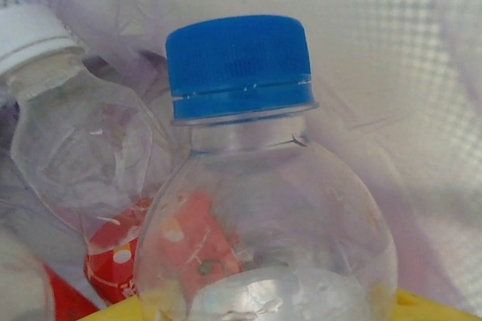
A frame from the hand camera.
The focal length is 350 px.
Input: Fingertips to the bottle at pixel (x=242, y=247): how far?
Output: Roughly 3.8 centimeters.
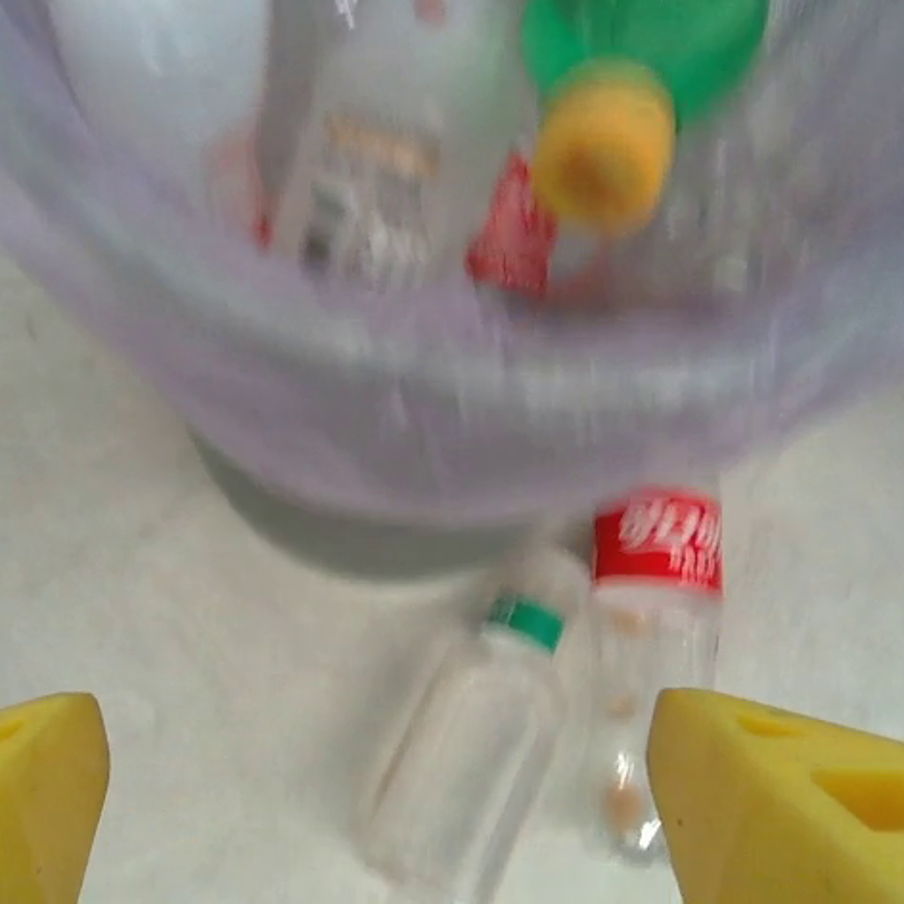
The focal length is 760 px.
Input: Fingertips to the bag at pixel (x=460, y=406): how far?
Output: Roughly 5.6 centimeters.
